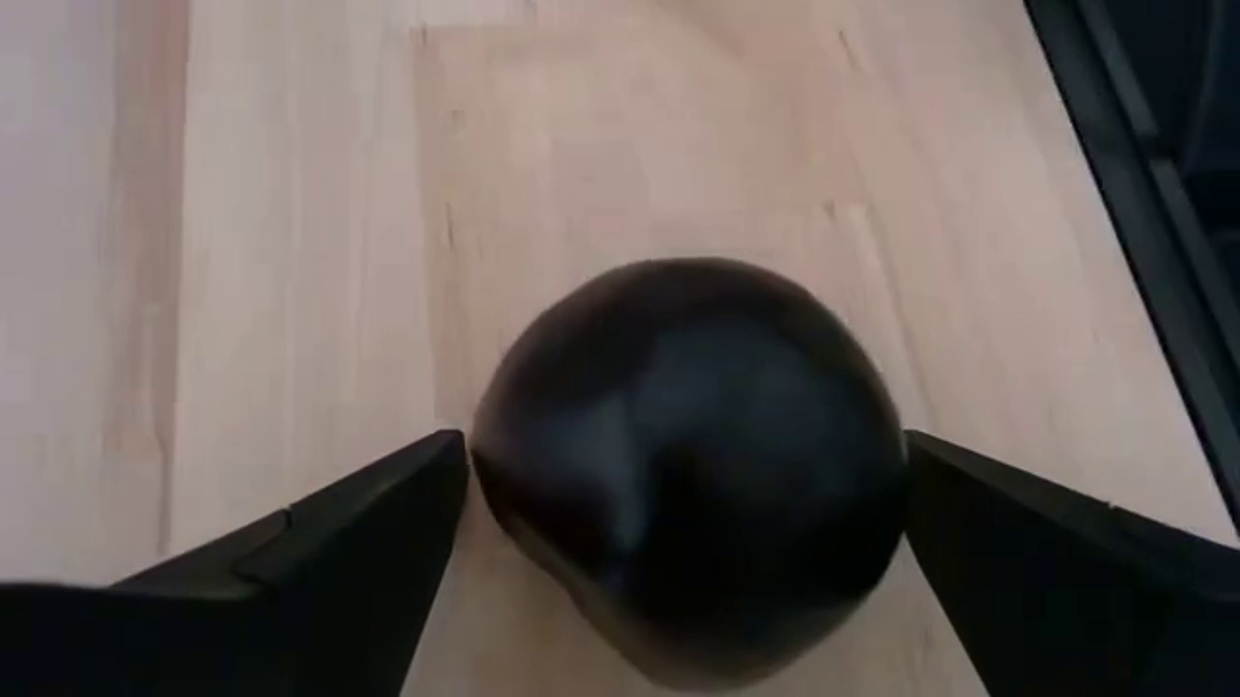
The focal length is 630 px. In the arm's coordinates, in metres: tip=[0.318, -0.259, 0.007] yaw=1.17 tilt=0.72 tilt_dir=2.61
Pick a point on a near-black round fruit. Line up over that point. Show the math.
Near-black round fruit: pixel (690, 442)
Spot straight below the gripper: (683, 463)
Gap right in the picture ≈ -0.005 m
Gap up in the picture ≈ -0.003 m
Picture right, in the arm's axes = (cos(yaw), sin(yaw)) = (cos(1.17), sin(1.17)) = (0.390, 0.921)
Picture up, in the arm's axes = (-sin(yaw), cos(yaw)) = (-0.921, 0.390)
Move = gap right · picture right + gap up · picture up = -0.005 · (0.390, 0.921) + (-0.003) · (-0.921, 0.390) = (0.001, -0.006) m
Target = tip + move = (0.318, -0.259) + (0.001, -0.006) = (0.319, -0.265) m
Length of the move = √(0.001² + (-0.006)²) = 0.006 m
Lined up already (within 0.02 m)? 0.006 < 0.02, so yes
